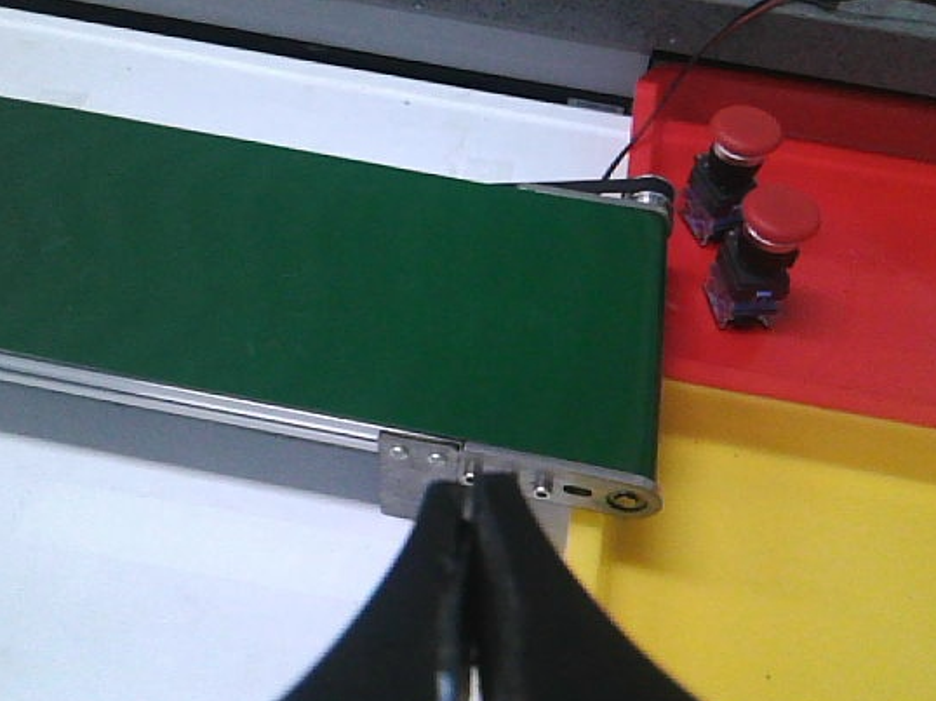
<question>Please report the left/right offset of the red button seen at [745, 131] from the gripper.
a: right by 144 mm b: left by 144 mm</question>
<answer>a</answer>
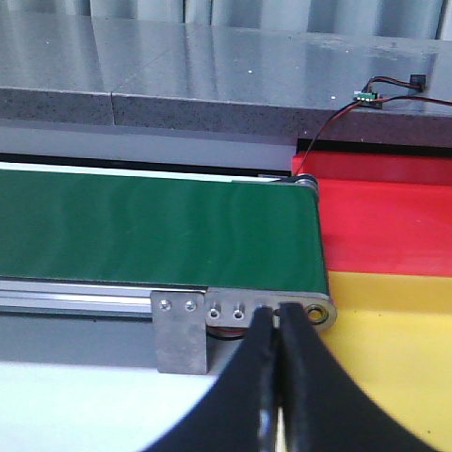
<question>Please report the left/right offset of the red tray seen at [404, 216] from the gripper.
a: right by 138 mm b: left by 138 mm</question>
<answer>a</answer>
